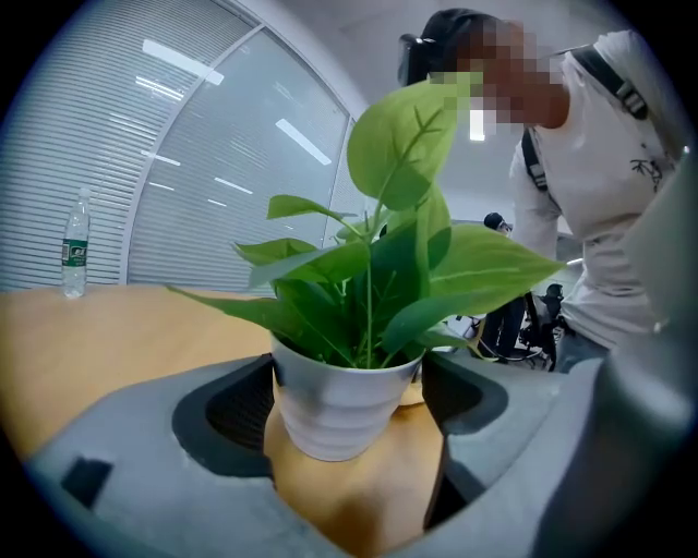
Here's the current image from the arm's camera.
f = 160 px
Q: How far is it from the white ribbed flower pot at (x=343, y=410) over to pixel (x=479, y=156)? (Unit: meters)
A: 3.009 m
Q: Determine the distance from pixel (x=486, y=187) to pixel (x=321, y=194). (Unit: meters)
A: 2.495 m
Q: I need to know if the white ribbed flower pot at (x=343, y=410) is closer than 0.2 m to the camera.
A: yes
Q: Pixel (x=461, y=189) is how far from pixel (x=255, y=352)? (Unit: meters)
A: 3.076 m
